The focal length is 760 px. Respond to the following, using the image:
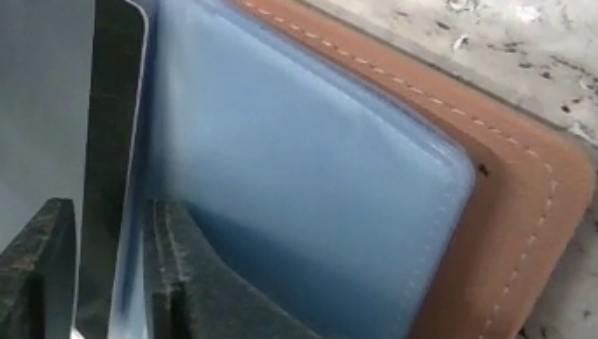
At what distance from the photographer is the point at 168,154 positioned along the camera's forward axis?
5.45 inches

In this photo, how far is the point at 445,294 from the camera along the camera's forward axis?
113 millimetres

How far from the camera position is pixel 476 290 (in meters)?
0.11

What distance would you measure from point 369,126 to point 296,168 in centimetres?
1.6

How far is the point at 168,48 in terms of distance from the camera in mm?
130

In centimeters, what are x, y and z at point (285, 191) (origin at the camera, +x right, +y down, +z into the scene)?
(-0.2, 0.3, 12.2)

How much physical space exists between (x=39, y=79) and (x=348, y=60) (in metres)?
0.07

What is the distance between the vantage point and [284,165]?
121mm

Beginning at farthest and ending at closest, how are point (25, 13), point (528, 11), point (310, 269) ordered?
point (25, 13) → point (310, 269) → point (528, 11)

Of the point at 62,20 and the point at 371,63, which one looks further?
the point at 62,20

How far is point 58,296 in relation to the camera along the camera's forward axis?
0.377ft

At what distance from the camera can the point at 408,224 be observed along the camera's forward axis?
4.26 inches

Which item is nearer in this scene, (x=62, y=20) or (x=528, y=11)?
(x=528, y=11)

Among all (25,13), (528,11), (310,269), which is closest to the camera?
(528,11)

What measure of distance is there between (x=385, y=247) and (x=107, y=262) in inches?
2.84

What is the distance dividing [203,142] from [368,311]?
0.04 m

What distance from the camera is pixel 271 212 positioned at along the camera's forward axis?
0.12m

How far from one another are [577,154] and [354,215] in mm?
31

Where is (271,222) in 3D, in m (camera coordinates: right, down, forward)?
(-0.005, 0.009, 0.126)

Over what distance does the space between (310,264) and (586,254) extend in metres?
0.04

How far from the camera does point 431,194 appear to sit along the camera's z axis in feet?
0.34

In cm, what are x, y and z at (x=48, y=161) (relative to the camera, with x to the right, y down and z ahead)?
(-5.5, -0.2, 16.1)
